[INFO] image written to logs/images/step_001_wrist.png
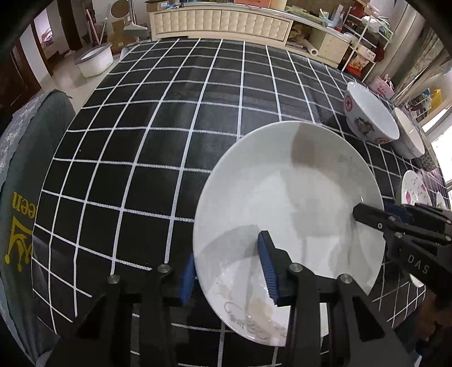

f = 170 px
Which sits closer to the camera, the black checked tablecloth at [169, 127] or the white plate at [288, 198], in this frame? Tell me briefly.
the white plate
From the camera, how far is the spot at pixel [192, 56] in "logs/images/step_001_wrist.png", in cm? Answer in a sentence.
Its depth is about 24.2 cm.
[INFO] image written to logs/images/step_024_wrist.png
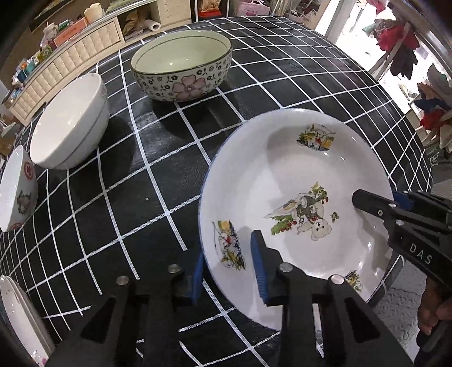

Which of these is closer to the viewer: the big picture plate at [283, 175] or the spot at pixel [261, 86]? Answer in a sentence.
The big picture plate at [283, 175] is closest.
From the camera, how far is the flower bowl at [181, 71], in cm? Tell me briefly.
About 10.9 cm.
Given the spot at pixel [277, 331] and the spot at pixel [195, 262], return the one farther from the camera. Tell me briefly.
The spot at pixel [277, 331].
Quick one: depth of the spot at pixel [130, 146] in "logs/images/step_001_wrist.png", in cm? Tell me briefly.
Maybe 16.1 cm.
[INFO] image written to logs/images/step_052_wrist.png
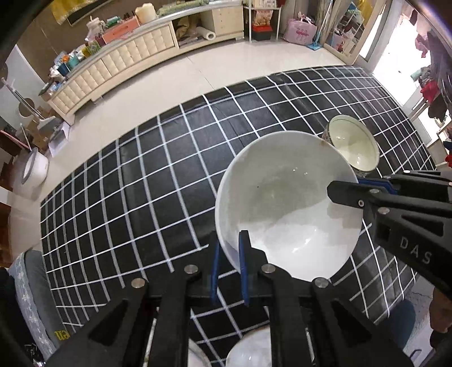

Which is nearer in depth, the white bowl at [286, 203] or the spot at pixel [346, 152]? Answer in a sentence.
The white bowl at [286, 203] is closest.
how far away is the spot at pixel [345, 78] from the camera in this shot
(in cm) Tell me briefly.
Somewhere near 33.2 cm.
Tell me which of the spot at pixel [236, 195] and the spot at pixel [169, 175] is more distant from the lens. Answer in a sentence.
The spot at pixel [169, 175] sits farther back.
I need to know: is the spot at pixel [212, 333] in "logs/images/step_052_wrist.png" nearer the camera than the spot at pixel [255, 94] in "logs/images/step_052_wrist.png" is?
Yes.
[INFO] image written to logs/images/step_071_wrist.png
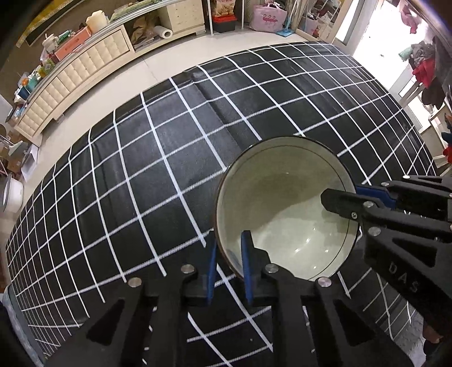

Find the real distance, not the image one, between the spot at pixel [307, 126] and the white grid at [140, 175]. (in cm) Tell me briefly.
About 20.7 cm, straight-line.
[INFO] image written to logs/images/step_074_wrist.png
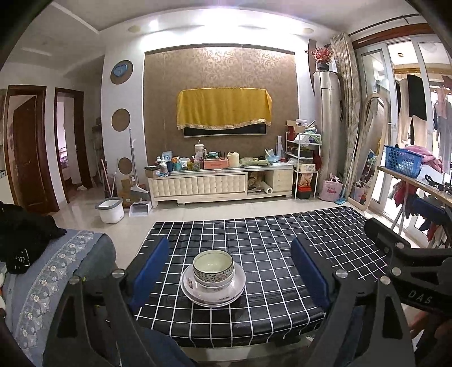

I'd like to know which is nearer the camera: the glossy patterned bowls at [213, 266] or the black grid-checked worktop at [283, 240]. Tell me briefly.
Closer: the glossy patterned bowls
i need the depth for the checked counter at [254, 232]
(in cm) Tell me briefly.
Maybe 75.2 cm.
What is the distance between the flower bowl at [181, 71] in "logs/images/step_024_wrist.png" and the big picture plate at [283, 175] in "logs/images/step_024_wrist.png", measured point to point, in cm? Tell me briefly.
Roughly 12.0 cm.
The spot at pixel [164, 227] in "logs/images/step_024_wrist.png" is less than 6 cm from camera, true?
No.
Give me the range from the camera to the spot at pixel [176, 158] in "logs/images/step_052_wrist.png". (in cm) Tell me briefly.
Looks like 27.7 cm.
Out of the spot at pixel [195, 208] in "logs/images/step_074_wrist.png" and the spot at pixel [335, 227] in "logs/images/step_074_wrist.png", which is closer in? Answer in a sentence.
The nearer one is the spot at pixel [335, 227] in "logs/images/step_074_wrist.png".
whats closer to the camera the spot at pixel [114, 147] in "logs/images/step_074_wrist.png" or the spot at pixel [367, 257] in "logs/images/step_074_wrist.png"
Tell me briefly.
Should be the spot at pixel [367, 257] in "logs/images/step_074_wrist.png".
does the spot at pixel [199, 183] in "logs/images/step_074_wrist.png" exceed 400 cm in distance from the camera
No.
